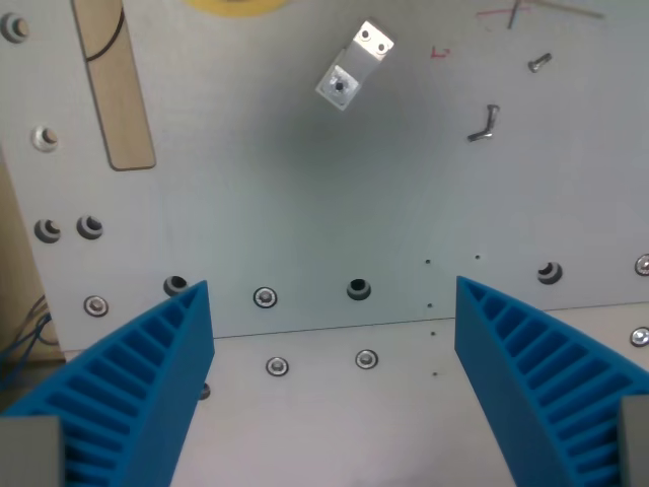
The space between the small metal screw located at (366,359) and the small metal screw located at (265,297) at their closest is 7.6 cm.
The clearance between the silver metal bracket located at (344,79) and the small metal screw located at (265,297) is 14.2 cm.
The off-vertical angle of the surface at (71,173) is 90°.
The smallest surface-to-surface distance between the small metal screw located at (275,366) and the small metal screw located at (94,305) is 12.4 cm.
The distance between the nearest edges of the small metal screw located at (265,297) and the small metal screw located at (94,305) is 10.8 cm.
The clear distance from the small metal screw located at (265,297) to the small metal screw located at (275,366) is 4.4 cm.
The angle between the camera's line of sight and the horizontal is 69°.
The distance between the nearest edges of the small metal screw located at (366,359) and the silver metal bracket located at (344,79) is 18.6 cm.
